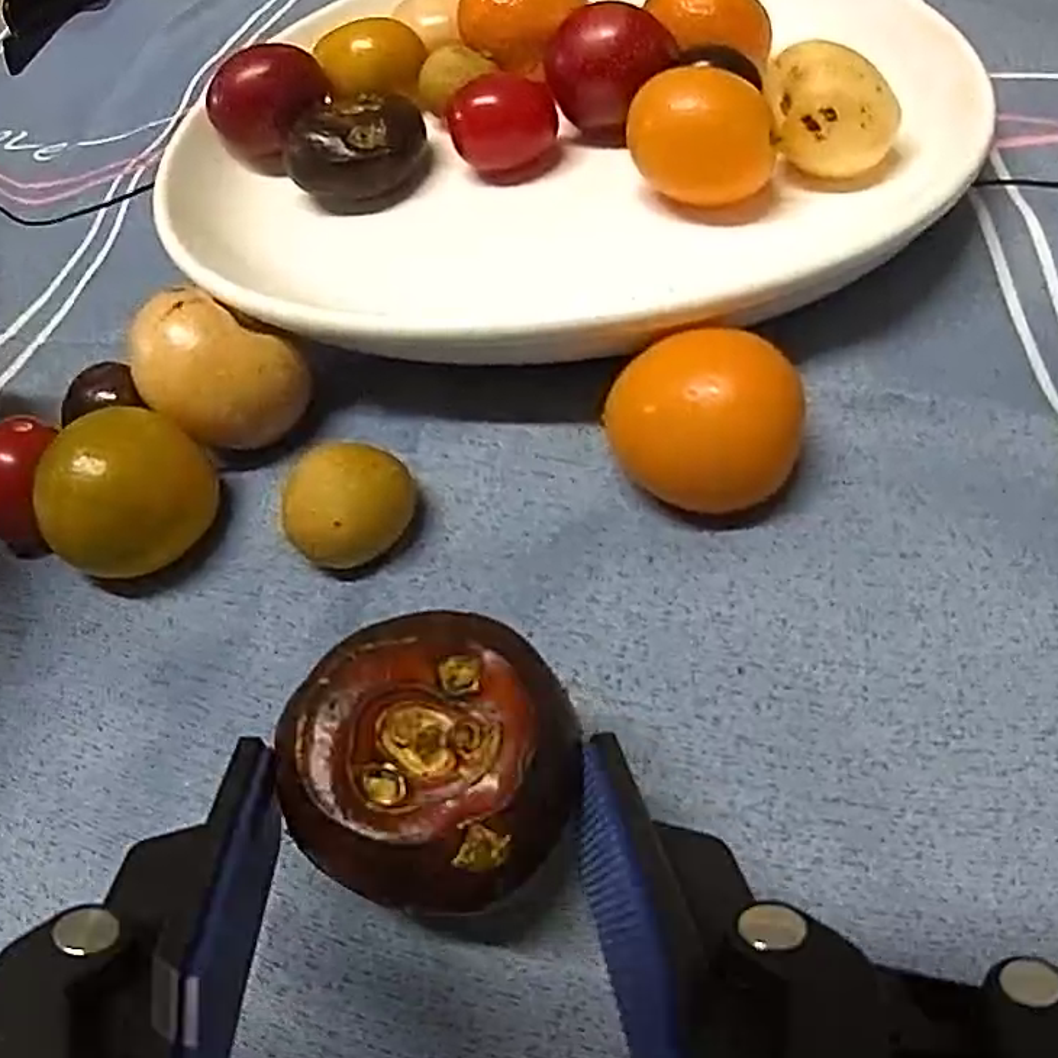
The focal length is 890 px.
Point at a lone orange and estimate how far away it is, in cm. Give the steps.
Location: (703, 418)
Opposite edges: (691, 515), (712, 326)
Span in the image = √((712 - 691)² + (515 - 326)²) = 190 px
Actual span ≈ 3.6 cm
Distance = focal length · actual span / span in the image = 890 · 3.6 / 190 = 16.9 cm
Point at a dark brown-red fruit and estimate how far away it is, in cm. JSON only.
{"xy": [429, 799], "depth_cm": 10.7}
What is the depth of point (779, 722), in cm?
14.1
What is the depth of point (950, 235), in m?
0.196
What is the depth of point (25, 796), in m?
0.169
